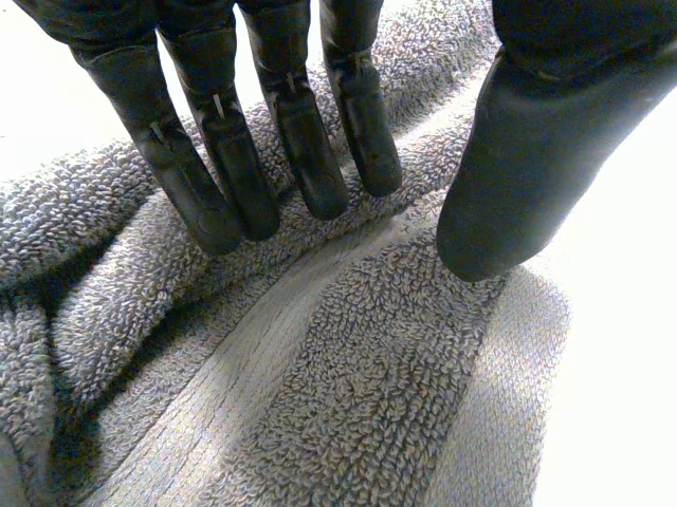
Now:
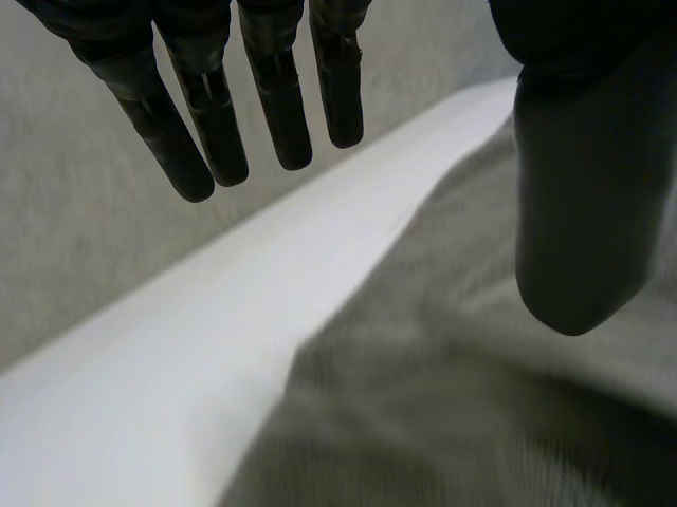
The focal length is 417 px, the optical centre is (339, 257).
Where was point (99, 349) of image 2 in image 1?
out of view
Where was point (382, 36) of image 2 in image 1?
out of view
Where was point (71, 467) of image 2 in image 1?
out of view
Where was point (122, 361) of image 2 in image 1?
out of view
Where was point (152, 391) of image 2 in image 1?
out of view
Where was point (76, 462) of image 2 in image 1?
out of view
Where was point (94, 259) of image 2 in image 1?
out of view
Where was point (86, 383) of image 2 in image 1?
out of view
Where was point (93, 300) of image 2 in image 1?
out of view
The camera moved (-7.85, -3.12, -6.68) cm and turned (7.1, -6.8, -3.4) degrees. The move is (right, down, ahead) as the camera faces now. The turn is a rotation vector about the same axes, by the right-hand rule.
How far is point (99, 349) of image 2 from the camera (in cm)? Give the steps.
In image 1: out of view, so can't triangulate
Depth ≈ 51.2 cm
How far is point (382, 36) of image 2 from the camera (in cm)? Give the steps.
In image 1: out of view, so can't triangulate
Depth ≈ 84.8 cm
